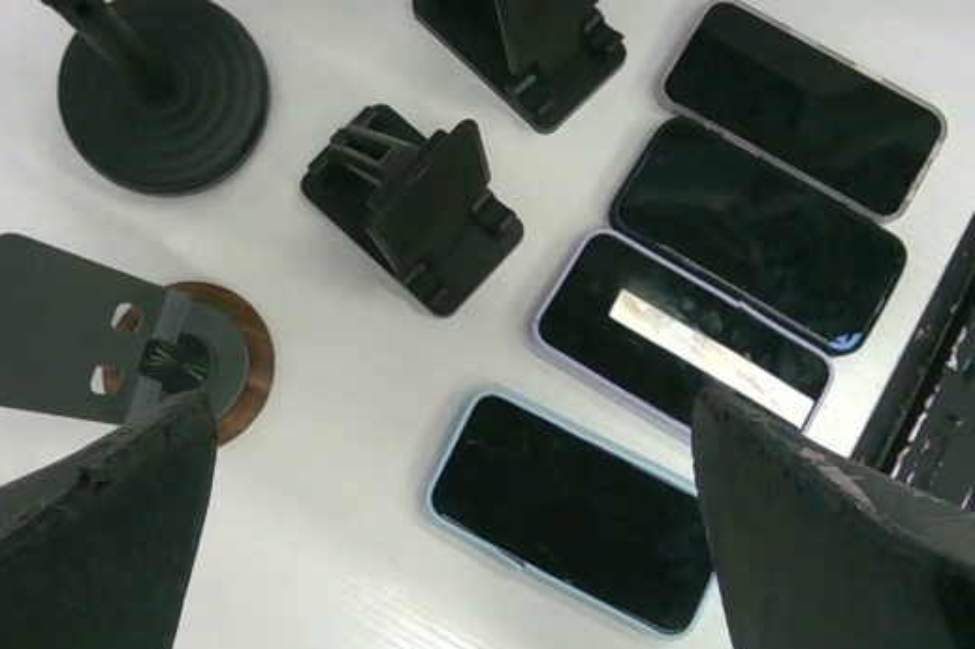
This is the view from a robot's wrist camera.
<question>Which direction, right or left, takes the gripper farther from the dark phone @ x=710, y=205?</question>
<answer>left</answer>
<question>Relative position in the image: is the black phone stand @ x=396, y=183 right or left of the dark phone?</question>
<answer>left</answer>
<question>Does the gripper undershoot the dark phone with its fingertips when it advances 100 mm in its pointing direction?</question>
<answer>yep</answer>
